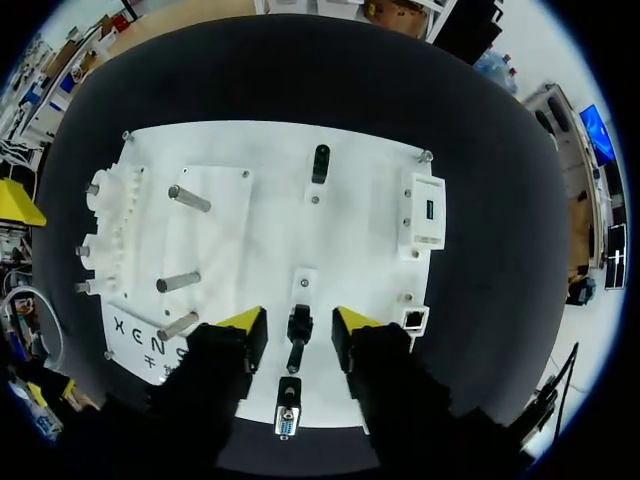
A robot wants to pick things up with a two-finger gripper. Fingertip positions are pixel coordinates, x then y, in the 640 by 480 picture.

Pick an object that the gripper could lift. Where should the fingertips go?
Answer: [[193, 245], [206, 163]]

